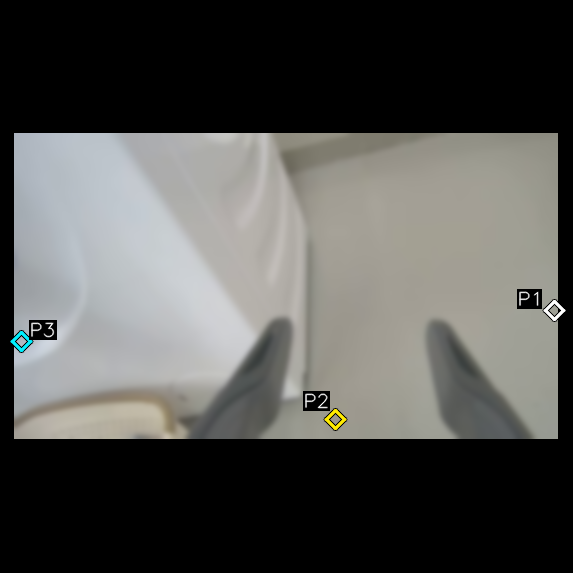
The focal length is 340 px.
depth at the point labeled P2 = 18 in
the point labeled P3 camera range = 17 in
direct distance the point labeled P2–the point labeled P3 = 15 in
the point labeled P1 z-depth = 17 in
